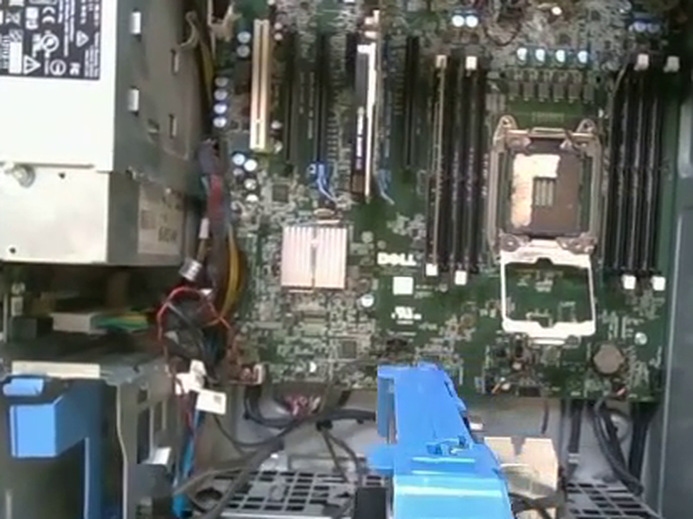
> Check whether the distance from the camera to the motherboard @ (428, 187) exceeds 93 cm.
no
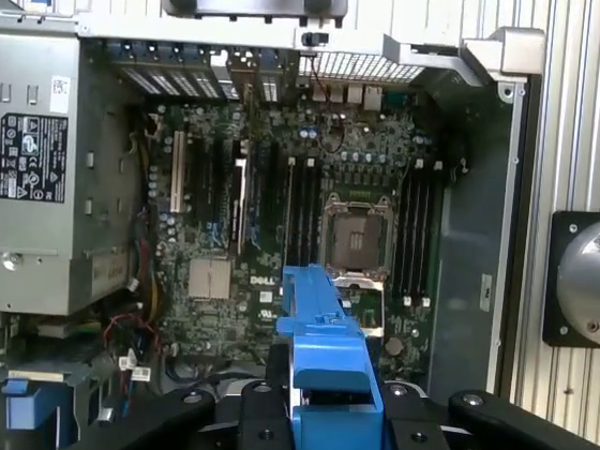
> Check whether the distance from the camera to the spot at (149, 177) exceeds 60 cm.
no
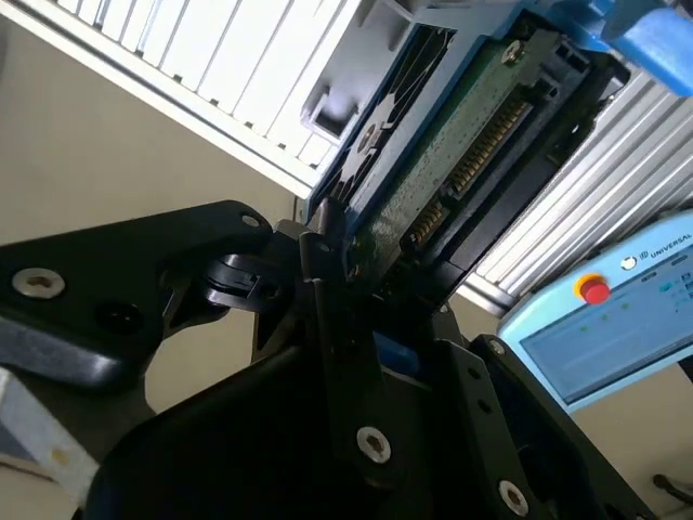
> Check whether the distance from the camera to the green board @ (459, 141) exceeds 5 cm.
yes
